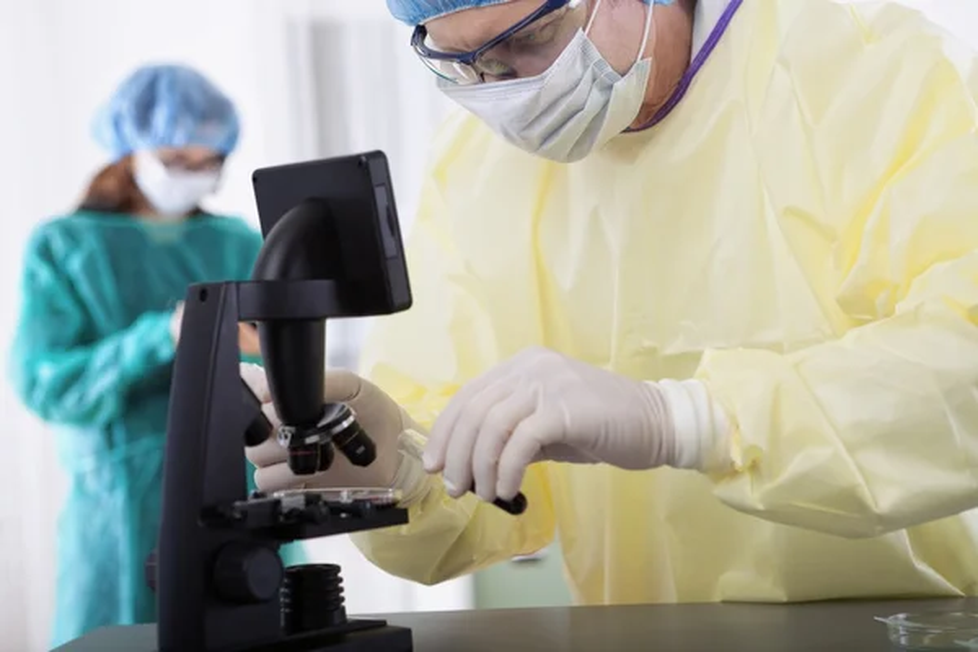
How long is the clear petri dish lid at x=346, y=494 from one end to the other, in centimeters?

That's around 10.4 cm.

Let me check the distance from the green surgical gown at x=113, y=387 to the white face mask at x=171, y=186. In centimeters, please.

Roughly 37.8 cm.

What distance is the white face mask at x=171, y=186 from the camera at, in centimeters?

I'd estimate 314.2 cm.

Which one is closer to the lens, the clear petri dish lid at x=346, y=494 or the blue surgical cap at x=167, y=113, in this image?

It looks like the clear petri dish lid is nearer.

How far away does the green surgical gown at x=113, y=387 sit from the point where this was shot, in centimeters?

About 294.7 cm from the camera.

